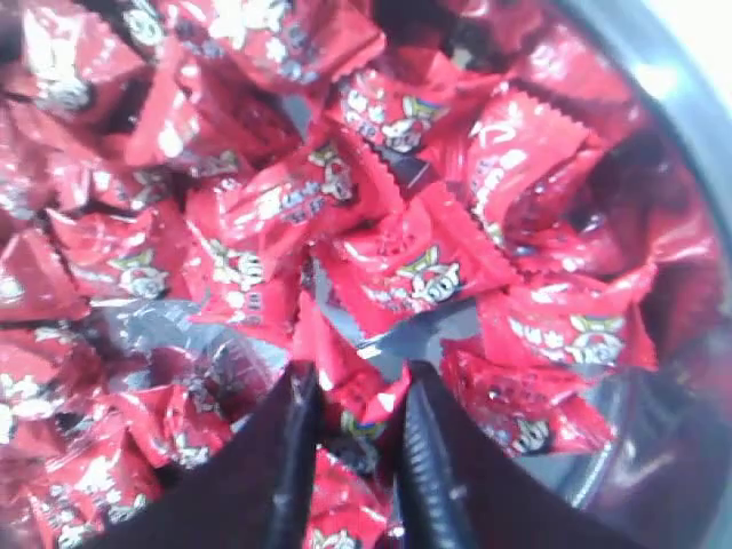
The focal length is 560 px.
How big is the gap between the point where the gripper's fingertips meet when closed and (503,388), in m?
0.035

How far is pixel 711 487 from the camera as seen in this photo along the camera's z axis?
0.117m

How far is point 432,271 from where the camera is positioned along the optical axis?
0.408 ft

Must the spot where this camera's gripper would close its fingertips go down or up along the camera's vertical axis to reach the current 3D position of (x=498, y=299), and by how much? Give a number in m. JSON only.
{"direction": "up", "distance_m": 0.021}

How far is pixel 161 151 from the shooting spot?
11.5cm

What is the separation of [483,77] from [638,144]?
0.033m

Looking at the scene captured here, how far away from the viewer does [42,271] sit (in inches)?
6.02

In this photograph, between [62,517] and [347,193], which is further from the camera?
[62,517]

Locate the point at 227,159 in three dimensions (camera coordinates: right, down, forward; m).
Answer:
(-0.031, -0.020, 0.126)

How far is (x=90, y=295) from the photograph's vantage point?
0.156 m

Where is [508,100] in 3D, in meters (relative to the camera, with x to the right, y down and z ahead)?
(0.030, -0.031, 0.118)

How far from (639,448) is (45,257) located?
16.0 centimetres

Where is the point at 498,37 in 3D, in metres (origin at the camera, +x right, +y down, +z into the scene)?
(0.027, -0.043, 0.113)

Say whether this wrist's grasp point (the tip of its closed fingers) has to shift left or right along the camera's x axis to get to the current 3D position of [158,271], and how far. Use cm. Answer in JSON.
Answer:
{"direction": "left", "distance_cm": 5.1}

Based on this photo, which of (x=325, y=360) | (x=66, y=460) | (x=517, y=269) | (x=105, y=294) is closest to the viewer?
(x=325, y=360)

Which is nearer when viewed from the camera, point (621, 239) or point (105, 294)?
point (621, 239)

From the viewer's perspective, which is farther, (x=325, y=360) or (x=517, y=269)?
(x=517, y=269)

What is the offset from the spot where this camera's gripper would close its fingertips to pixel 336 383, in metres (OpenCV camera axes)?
(-0.004, -0.008, -0.020)

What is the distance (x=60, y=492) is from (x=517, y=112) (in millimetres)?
175

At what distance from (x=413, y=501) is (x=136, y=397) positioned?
11.0cm

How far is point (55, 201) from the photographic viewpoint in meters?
0.139

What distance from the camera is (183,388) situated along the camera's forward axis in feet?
0.517

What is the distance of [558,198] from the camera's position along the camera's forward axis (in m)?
0.115

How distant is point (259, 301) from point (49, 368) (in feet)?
0.198

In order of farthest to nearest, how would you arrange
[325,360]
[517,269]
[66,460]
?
[66,460] > [517,269] > [325,360]

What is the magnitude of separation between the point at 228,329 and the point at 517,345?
7.9 cm

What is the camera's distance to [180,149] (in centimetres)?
11.4
